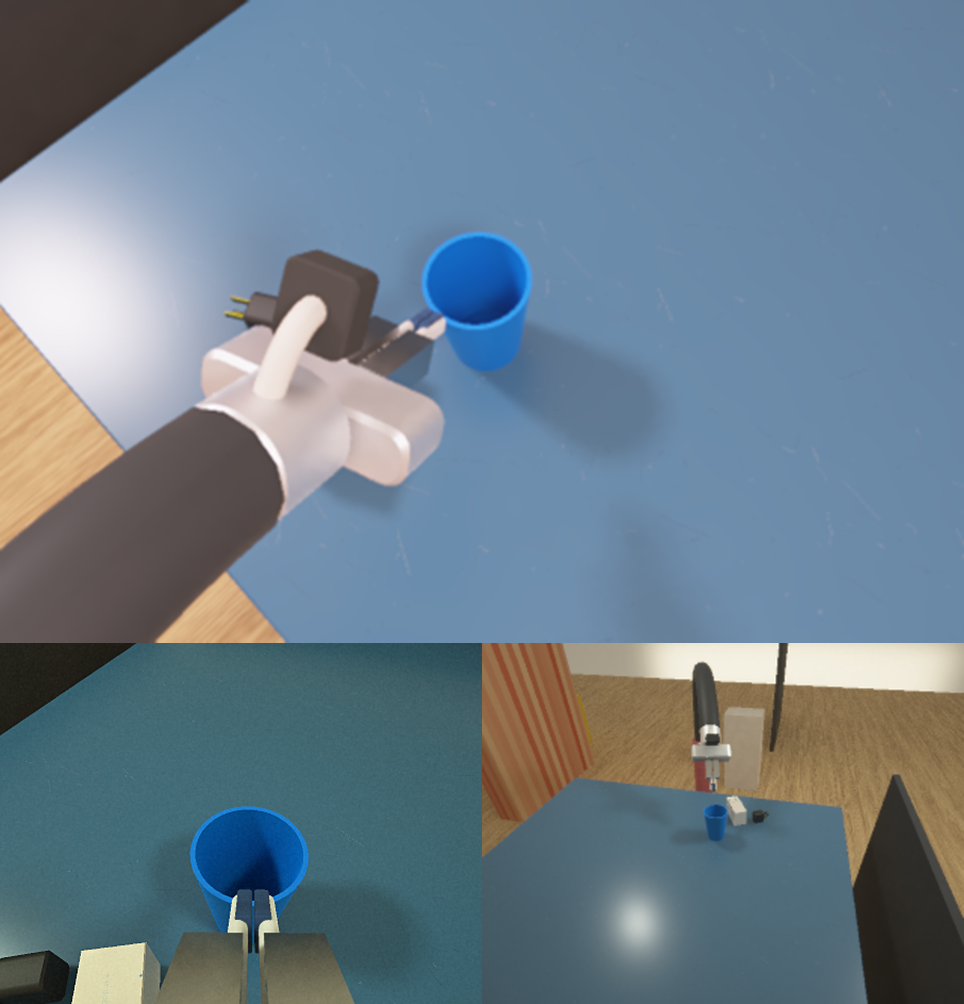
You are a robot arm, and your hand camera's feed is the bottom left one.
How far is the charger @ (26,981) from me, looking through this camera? In this image, the depth of the charger @ (26,981) is roughly 0.192 m.
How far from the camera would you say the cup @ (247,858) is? The depth of the cup @ (247,858) is 0.244 m.
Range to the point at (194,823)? From the lens, the point at (194,823) is about 0.318 m away.
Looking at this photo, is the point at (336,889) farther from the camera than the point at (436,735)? No.
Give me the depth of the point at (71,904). The point at (71,904) lies at roughly 0.261 m from the camera.
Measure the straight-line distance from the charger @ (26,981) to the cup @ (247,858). The segment joining the charger @ (26,981) and the cup @ (247,858) has a length of 0.161 m.
